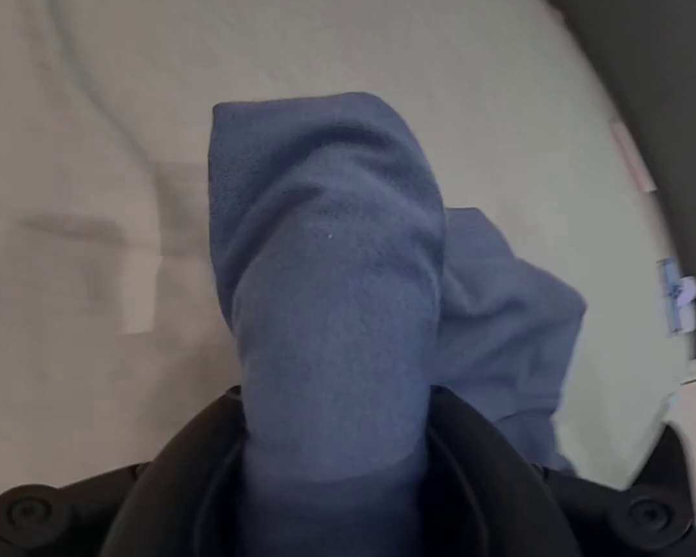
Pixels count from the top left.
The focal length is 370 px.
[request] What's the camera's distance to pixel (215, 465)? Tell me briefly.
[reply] Relative to the camera, pixel (215, 465) sits at a depth of 0.068 metres.
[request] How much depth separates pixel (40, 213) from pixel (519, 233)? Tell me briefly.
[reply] How much farther pixel (519, 233) is than pixel (40, 213) from the camera: 0.171 metres.
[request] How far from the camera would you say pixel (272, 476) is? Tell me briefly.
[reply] From where the picture was taken, pixel (272, 476) is about 0.071 metres away.
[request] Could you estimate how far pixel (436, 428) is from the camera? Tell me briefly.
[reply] Pixel (436, 428) is at a depth of 0.081 metres.
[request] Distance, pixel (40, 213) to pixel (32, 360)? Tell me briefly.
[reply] distance from pixel (40, 213) to pixel (32, 360) is roughly 0.053 metres
